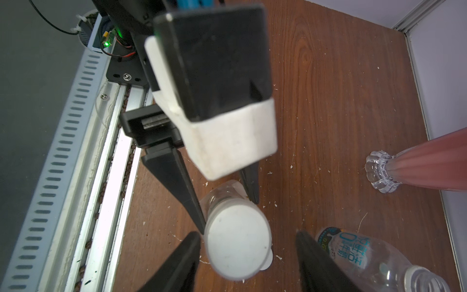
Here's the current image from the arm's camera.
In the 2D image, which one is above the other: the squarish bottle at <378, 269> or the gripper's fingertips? the gripper's fingertips
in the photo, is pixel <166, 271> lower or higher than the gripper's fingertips lower
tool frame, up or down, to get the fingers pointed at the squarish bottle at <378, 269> down
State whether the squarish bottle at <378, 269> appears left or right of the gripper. right
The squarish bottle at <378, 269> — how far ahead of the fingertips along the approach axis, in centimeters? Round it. 6 cm
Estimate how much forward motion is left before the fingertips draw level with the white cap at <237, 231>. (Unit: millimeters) 6 mm
